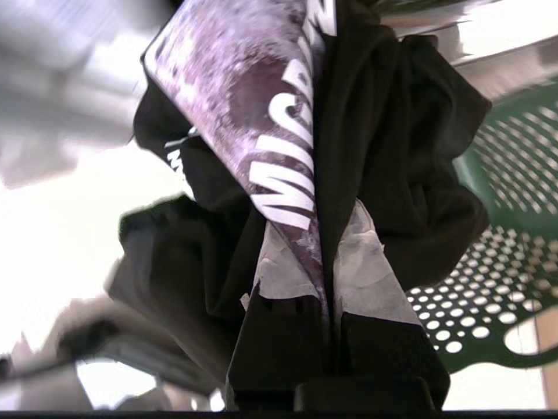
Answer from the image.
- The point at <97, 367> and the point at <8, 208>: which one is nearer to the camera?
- the point at <97, 367>
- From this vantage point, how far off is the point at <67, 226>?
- 28.5 inches
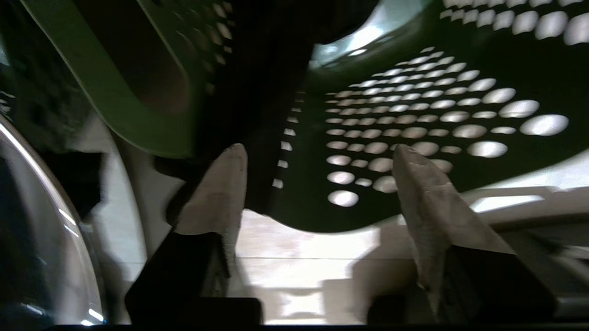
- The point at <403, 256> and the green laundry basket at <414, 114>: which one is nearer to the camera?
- the green laundry basket at <414, 114>
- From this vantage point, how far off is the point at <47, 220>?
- 7.4 inches
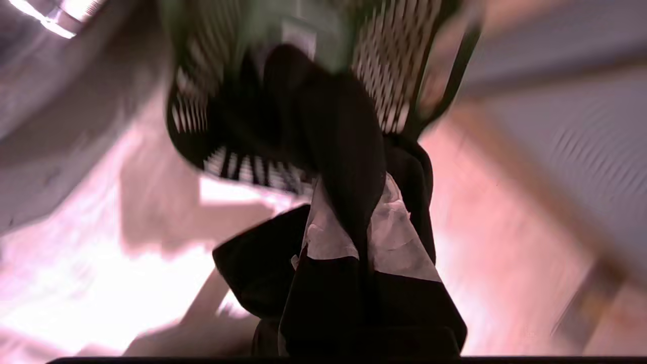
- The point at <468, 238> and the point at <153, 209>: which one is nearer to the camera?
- the point at <153, 209>
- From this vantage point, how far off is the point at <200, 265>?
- 25.8 inches
